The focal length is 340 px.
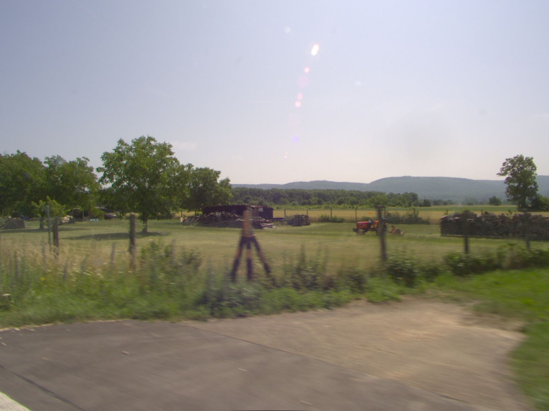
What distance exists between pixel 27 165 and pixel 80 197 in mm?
6155

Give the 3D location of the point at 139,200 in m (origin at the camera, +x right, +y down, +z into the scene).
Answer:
(-11.95, -0.39, 29.56)

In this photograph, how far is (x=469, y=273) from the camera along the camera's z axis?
981 cm

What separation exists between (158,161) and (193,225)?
15198 millimetres

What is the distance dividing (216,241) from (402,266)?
53.8 feet

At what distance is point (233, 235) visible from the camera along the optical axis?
89.0 feet

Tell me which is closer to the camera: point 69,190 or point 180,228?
point 180,228

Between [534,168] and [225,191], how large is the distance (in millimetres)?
70640

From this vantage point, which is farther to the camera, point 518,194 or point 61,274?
point 518,194

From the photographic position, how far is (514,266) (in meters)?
11.0

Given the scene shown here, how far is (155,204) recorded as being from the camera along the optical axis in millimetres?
29797

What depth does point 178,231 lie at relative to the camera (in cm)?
3282

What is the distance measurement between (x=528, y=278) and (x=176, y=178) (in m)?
27.5

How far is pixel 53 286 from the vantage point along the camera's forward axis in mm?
6221

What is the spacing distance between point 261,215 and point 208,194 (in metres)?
10.3

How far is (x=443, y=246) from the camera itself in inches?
773

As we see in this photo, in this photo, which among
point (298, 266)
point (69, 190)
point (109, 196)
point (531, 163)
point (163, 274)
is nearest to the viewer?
point (163, 274)

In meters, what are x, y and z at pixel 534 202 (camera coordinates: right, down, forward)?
(55.44, -0.58, 73.06)

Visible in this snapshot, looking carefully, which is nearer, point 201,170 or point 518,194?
point 201,170

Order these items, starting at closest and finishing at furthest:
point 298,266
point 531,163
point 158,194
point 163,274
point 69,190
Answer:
1. point 163,274
2. point 298,266
3. point 158,194
4. point 69,190
5. point 531,163

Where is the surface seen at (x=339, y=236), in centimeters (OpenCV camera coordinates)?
(494, 224, 2558)

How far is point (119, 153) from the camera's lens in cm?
2904

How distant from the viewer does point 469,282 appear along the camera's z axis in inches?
363
